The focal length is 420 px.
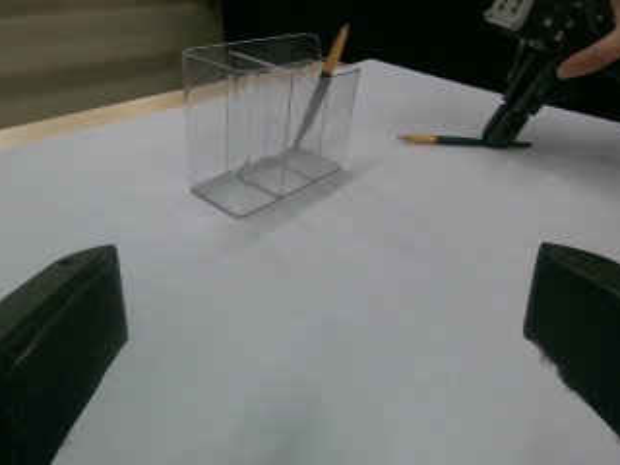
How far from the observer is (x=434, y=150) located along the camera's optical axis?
431 mm

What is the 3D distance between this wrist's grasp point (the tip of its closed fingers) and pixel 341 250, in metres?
0.164

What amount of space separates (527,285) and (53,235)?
30.0 centimetres

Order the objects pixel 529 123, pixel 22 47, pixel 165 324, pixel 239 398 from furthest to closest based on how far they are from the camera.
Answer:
pixel 22 47
pixel 529 123
pixel 165 324
pixel 239 398

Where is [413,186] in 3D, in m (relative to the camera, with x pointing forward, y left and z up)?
(0.362, -0.087, 0.038)

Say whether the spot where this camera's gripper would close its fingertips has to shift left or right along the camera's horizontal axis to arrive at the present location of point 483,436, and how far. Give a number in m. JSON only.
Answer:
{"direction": "right", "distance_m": 0.071}

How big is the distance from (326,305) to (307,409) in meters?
0.065

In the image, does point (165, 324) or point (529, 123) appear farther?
point (529, 123)

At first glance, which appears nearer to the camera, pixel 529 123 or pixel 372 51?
pixel 529 123

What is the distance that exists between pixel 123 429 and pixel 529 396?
0.182 m

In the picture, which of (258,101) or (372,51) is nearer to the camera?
(258,101)

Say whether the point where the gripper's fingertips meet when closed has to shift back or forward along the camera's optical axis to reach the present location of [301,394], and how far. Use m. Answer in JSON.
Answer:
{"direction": "forward", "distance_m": 0.073}

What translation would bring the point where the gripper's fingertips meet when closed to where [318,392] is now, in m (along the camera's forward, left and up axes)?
(0.075, -0.001, -0.064)

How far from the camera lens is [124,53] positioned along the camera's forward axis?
149.7 cm

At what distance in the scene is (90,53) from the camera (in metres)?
1.395

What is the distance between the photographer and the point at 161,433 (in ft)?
0.538

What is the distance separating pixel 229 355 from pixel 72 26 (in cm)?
152.3

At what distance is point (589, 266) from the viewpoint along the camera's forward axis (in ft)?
0.236

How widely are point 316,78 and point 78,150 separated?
0.712ft

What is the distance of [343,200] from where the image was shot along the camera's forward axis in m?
0.329

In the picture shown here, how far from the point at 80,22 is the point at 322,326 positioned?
1.535 meters

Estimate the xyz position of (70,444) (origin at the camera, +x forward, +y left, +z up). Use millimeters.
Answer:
(155, 92, -82)

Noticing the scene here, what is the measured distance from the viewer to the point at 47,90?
1.333m

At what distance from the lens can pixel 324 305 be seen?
0.234 m

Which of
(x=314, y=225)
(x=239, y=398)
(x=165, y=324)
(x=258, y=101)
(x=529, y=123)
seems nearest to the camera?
(x=239, y=398)

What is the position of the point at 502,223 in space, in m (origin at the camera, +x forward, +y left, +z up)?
(0.329, -0.146, 0.007)

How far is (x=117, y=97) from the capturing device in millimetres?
1548
